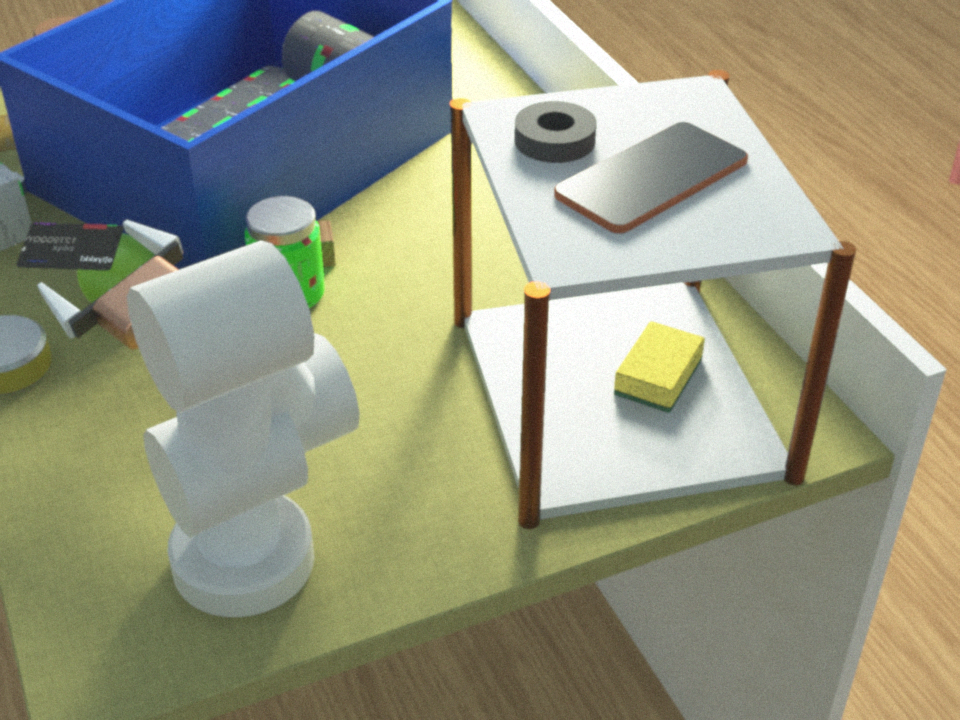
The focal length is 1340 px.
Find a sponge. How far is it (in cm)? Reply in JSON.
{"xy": [659, 366], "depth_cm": 123.6}
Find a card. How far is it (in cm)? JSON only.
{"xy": [70, 246], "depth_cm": 120.6}
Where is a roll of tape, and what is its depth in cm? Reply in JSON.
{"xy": [555, 131], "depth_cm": 111.4}
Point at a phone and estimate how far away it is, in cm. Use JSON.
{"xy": [650, 177], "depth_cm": 108.1}
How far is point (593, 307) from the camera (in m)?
1.348
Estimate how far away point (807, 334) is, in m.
1.286
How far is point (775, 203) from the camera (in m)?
1.068
